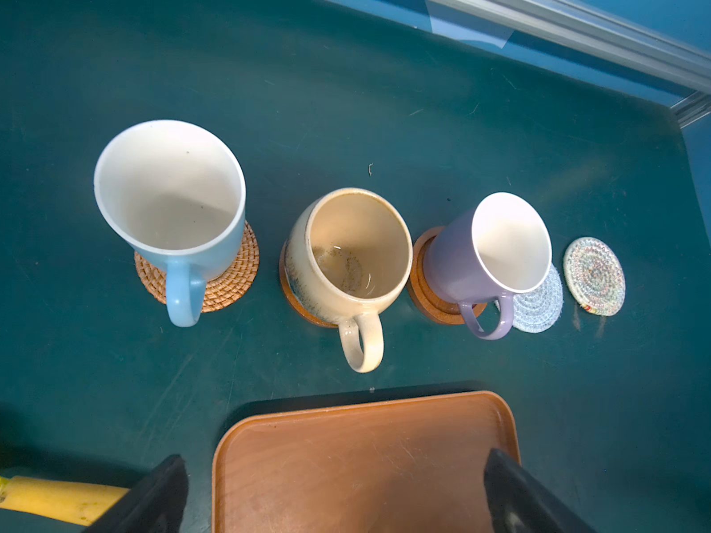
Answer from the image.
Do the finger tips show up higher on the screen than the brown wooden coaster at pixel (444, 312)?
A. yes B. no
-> B
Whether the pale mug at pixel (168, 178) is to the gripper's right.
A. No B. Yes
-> A
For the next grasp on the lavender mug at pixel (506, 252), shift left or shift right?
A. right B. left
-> A
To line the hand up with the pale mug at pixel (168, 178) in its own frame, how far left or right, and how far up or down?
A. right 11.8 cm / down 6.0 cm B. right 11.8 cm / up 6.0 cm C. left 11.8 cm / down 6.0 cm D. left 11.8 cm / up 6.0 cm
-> D
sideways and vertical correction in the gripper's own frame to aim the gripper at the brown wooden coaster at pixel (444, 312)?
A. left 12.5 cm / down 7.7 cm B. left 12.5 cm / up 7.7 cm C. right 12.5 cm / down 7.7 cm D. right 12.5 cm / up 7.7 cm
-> C
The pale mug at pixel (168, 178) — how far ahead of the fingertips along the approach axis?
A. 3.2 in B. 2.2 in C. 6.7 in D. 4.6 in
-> C
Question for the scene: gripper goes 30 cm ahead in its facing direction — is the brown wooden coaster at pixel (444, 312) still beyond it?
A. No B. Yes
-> A
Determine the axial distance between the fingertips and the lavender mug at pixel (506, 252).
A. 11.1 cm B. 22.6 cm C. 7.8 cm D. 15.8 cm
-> B
